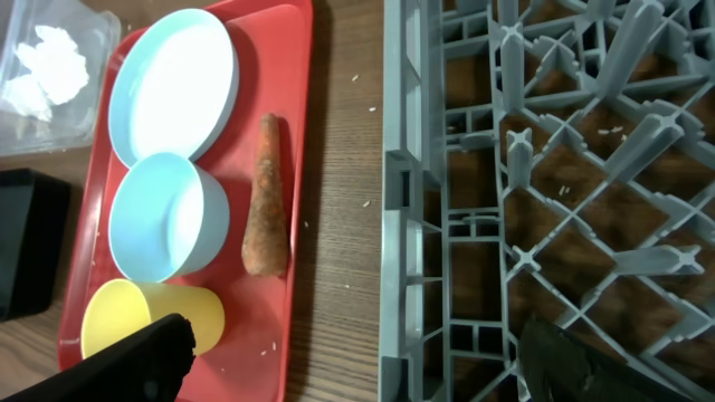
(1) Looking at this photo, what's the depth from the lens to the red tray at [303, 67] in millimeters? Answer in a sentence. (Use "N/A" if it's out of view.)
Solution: That's 317mm.
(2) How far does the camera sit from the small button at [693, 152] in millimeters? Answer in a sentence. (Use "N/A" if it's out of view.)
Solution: N/A
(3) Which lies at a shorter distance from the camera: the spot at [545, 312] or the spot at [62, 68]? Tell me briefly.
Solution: Should be the spot at [545, 312].
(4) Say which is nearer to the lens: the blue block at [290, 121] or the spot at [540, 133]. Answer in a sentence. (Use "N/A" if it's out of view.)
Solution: N/A
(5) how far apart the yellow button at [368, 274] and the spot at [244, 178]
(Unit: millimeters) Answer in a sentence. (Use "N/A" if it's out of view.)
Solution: N/A
